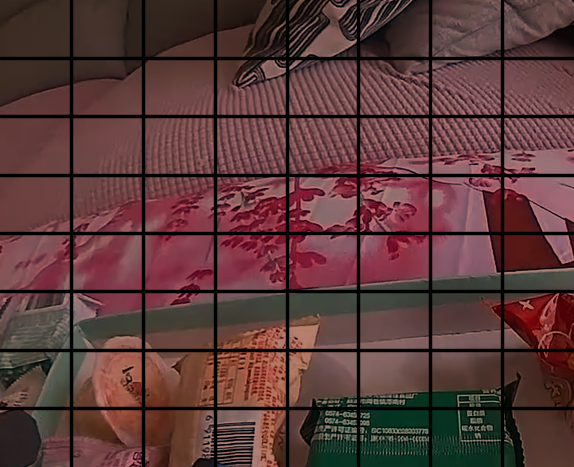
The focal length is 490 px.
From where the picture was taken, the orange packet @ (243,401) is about 15 centimeters away.
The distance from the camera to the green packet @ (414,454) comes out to 14 centimeters.
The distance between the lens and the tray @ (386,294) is 20 centimeters.
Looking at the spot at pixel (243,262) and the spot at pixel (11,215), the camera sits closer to the spot at pixel (243,262).
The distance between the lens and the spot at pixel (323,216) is 29 centimeters.
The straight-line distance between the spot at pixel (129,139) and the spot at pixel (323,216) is 27 centimeters.
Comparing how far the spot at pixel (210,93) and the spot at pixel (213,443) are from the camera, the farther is the spot at pixel (210,93).
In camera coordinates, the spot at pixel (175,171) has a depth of 42 centimeters.
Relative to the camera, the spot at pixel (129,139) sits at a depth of 48 centimeters.
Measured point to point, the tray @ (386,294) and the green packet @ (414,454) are 8 centimeters apart.
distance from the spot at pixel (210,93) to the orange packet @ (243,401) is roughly 40 centimeters
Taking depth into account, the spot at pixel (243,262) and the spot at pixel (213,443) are 14 centimeters apart.
